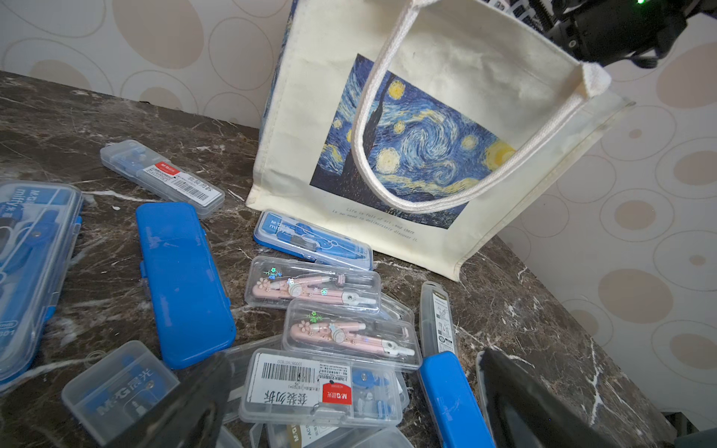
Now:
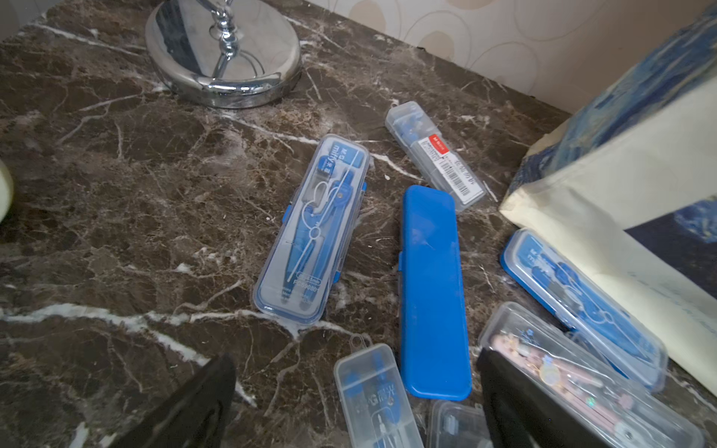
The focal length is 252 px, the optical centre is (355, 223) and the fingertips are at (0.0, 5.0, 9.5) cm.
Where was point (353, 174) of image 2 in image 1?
[56, 212]
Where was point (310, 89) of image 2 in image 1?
out of view
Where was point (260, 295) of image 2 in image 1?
out of view
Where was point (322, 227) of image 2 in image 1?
[11, 270]
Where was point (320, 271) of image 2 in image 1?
[15, 313]
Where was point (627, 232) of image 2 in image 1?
[312, 185]
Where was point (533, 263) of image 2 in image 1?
[276, 230]
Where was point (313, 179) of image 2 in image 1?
out of view
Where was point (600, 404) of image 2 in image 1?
[331, 290]
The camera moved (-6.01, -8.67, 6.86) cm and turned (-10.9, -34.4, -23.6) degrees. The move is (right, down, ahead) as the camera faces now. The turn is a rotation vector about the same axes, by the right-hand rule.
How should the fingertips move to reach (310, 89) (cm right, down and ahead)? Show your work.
Match in image 1: out of view, so can't triangulate
Depth by eye: about 27.6 cm
Right of the camera: about -5.0 cm
Down from the camera: about -13.8 cm
From the fingertips = (right, down, depth) - fingertips = (-5.0, -13.8, 27.6) - (0.0, 5.0, 9.5) = (-5.0, -18.8, 18.1) cm
Between the fingers? no
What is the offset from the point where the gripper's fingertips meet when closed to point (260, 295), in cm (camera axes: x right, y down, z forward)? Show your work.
Match in image 1: out of view, so can't triangulate
Depth by eye: about 16.9 cm
Right of the camera: about -6.4 cm
Down from the camera: about 4.6 cm
From the fingertips = (right, down, depth) - fingertips = (-6.4, 4.6, 16.9) - (0.0, 5.0, 9.5) = (-6.4, -0.4, 7.4) cm
Between the fingers? no
